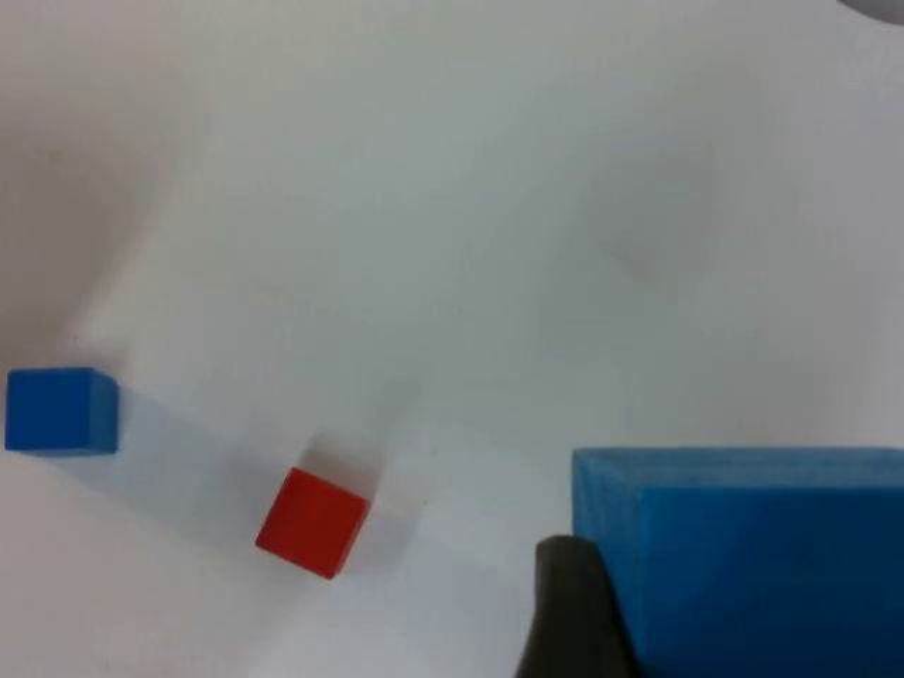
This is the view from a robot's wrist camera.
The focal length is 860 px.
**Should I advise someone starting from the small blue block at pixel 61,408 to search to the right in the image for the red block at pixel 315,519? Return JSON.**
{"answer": "yes"}

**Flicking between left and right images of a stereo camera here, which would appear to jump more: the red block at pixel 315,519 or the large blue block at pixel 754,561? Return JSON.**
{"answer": "the large blue block"}

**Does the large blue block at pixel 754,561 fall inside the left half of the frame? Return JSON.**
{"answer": "no"}

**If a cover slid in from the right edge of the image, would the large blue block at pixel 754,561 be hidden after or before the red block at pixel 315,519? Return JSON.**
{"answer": "before"}

